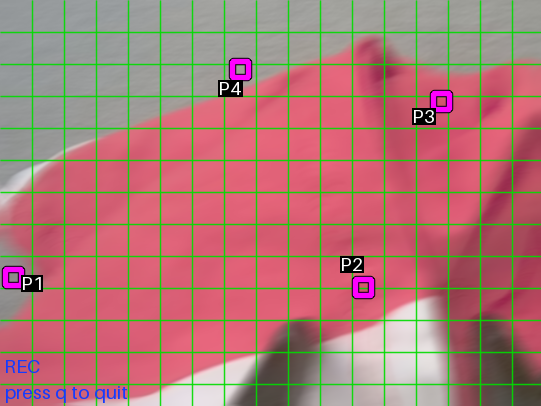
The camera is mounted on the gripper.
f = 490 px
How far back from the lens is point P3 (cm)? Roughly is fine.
13 centimetres

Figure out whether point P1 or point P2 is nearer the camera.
point P2

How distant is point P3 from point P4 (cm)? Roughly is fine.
11 centimetres

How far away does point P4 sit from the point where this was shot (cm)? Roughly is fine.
23 centimetres

